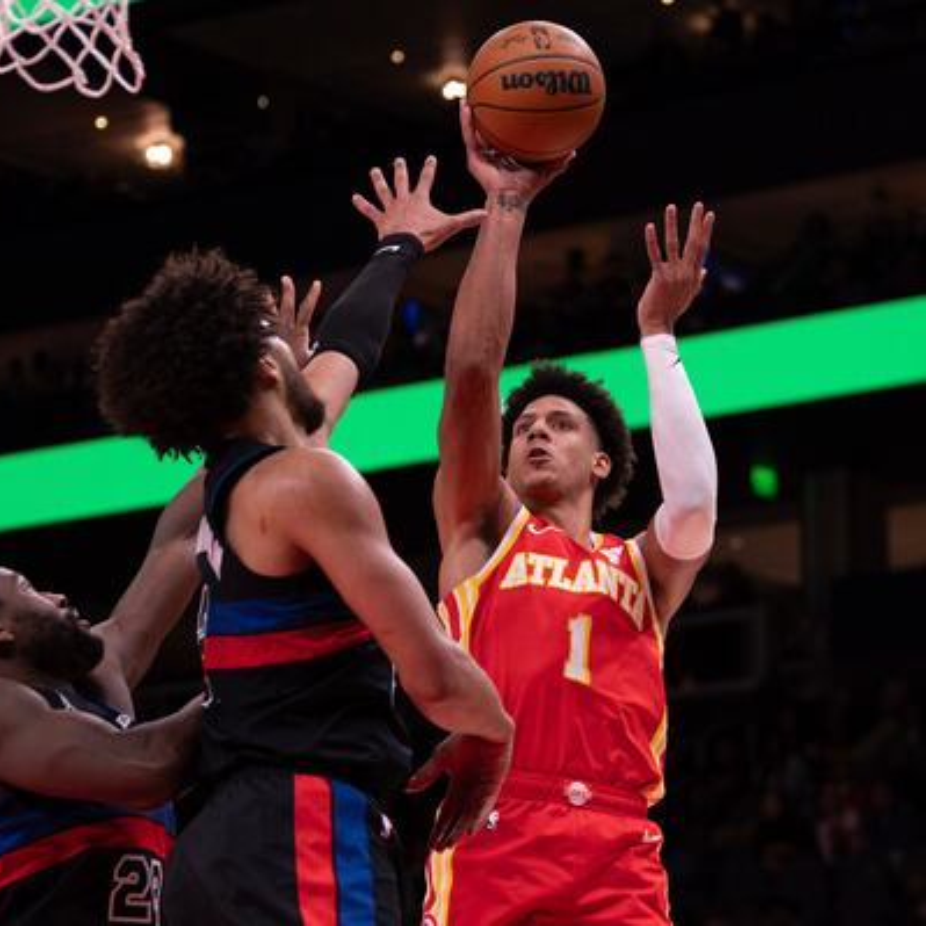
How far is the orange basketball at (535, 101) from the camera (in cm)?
490.6
